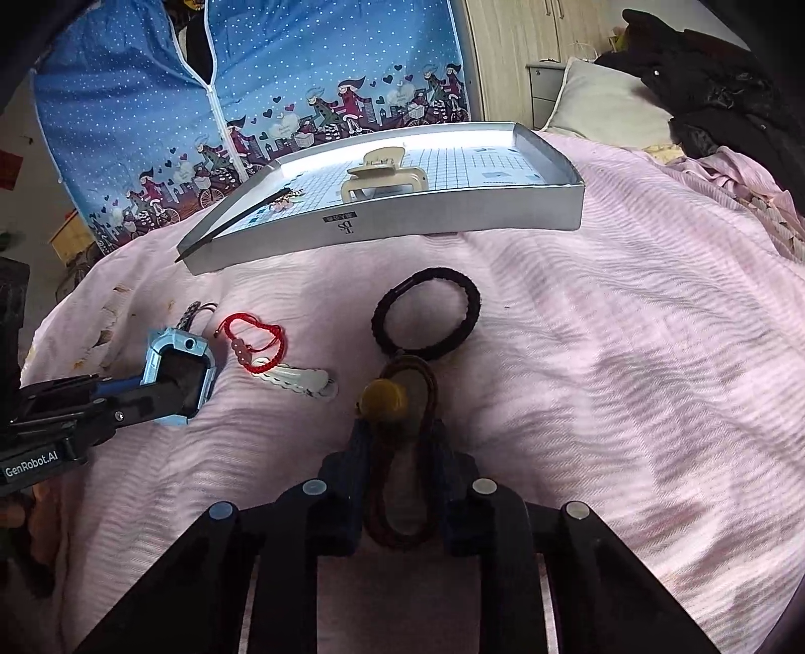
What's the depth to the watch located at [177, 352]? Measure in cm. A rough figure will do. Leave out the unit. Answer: 14
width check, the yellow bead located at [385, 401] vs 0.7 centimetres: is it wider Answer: yep
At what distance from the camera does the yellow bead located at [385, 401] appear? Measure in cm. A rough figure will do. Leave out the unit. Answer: 11
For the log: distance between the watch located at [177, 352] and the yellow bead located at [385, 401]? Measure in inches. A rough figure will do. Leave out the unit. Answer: 5
